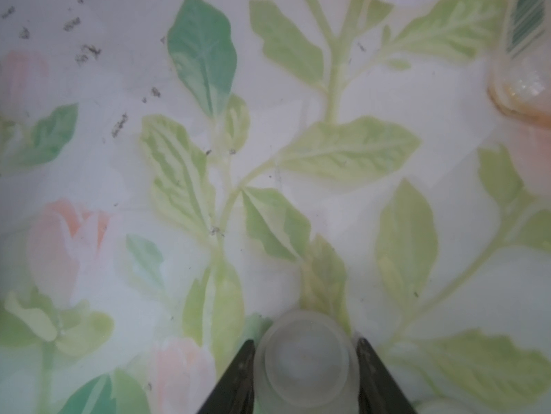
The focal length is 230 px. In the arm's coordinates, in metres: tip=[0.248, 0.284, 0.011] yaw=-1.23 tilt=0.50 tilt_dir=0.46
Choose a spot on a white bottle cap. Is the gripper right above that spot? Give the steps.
White bottle cap: pixel (304, 361)
Where the gripper would land: (306, 348)
Offset right in the image ~ 0.000 m
Offset up in the image ~ -0.003 m
Image right, in the arm's axes = (cos(yaw), sin(yaw)) = (cos(-1.23), sin(-1.23)) = (0.334, -0.942)
Image up, in the arm's axes = (-sin(yaw), cos(yaw)) = (0.942, 0.334)
Move = offset right * image right + offset up * image up = 0.000 * (0.334, -0.942) + (-0.003) * (0.942, 0.334) = (-0.003, -0.001) m
Target = tip + move = (0.248, 0.284) + (-0.003, -0.001) = (0.245, 0.283) m
Length of the move = sqrt((-0.003)**2 + (-0.001)**2) = 0.003 m
Lined up (within 0.02 m)? 0.003 < 0.02, so yes
